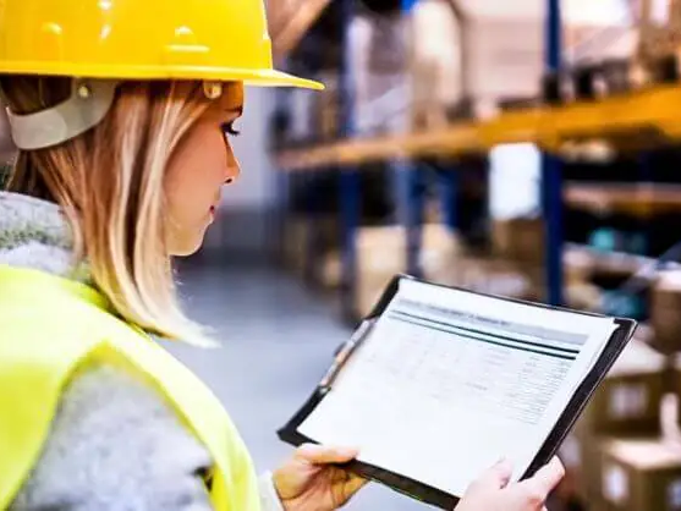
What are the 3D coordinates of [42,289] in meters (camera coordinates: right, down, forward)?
(-0.30, 0.03, 1.10)

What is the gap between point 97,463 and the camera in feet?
3.29

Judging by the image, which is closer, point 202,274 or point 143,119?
point 143,119

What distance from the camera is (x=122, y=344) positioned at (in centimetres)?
106

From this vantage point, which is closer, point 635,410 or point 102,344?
point 102,344

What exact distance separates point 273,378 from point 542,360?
5465 mm

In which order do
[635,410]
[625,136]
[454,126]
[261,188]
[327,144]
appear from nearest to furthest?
[635,410] < [625,136] < [454,126] < [327,144] < [261,188]

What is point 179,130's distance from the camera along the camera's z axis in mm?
1170

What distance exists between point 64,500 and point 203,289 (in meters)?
11.1

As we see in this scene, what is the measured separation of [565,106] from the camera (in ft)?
13.6

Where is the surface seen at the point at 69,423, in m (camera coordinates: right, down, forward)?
(-0.25, 0.16, 1.01)

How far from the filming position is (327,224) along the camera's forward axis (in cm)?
1270

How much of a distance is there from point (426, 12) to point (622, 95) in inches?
104

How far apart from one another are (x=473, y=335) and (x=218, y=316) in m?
8.34

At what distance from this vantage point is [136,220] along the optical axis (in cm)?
115

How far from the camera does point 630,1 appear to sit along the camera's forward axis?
5052 millimetres

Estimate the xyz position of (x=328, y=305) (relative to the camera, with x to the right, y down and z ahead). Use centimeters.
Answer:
(-12, 47, 1030)

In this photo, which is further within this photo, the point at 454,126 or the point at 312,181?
the point at 312,181

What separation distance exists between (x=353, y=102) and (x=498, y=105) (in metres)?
4.53

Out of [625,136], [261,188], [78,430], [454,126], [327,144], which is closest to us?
[78,430]

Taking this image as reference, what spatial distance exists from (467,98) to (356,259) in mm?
3607

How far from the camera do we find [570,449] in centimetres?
405

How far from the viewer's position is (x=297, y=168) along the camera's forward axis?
14353 millimetres
